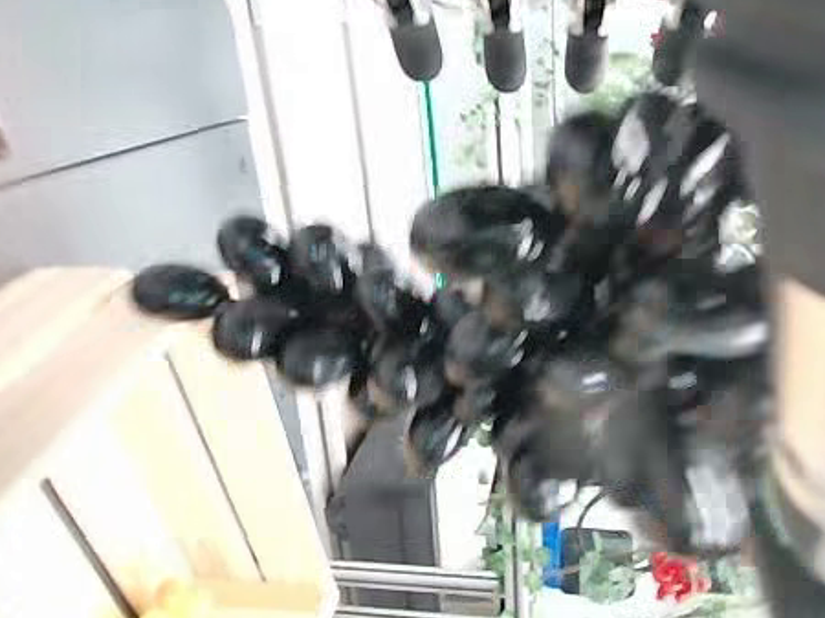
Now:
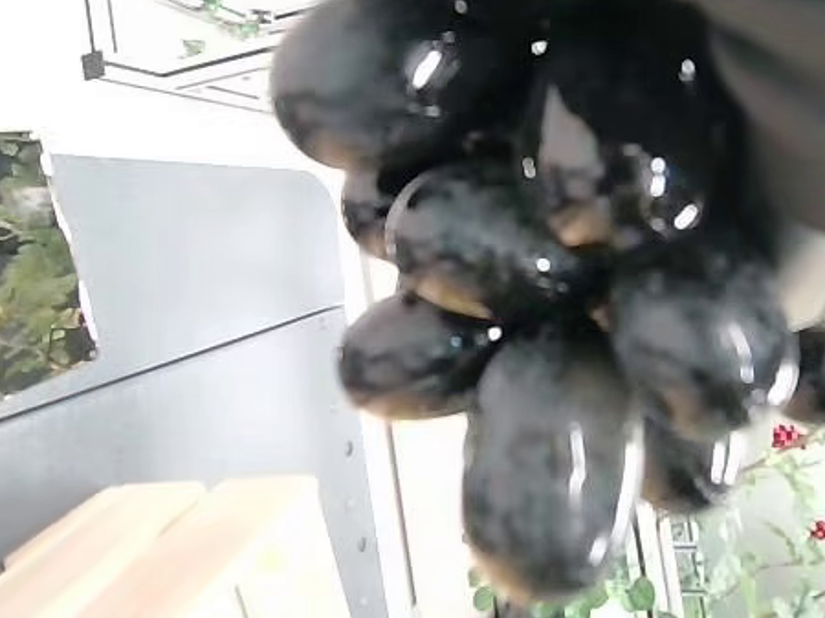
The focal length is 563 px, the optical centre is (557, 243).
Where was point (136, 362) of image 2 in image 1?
[48, 160]
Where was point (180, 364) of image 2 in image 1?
[91, 164]
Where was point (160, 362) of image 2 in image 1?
[72, 161]
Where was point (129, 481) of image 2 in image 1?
[52, 265]
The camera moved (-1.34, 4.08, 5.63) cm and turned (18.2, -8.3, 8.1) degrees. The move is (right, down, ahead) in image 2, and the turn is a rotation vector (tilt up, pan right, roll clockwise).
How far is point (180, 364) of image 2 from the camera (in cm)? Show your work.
Same point in image 1: (91, 164)
Lens distortion: small
Without the rotation = (91, 164) rotated by (-18.2, 8.3, -8.1) degrees = (212, 400)
Shift in y = 400 − 364 = 36 px
Pixels from centre = 400 − 243 = 157 px
Depth = (focal length × move down − pixels from centre × move ahead) / shift = (563 × 4.08 − 157 × 5.63) / 36 = (2297.04 − 883.91) / 36 = 1413.13 / 36 = 39.3 cm
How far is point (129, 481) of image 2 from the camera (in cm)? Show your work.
Same point in image 1: (52, 265)
Lens distortion: small
Without the rotation = (52, 265) rotated by (-18.2, 8.3, -8.1) degrees = (170, 505)
Shift in x = 170 − 129 = 41 px
Pixels from centre = 170 − 557 = -387 px
Depth = (focal length × move right − pixels from centre × move ahead) / shift = (563 × (-1.34) − (-387) × 5.63) / 41 = (-754.42 − (-2178.81)) / 41 = 1424.39 / 41 = 34.7 cm
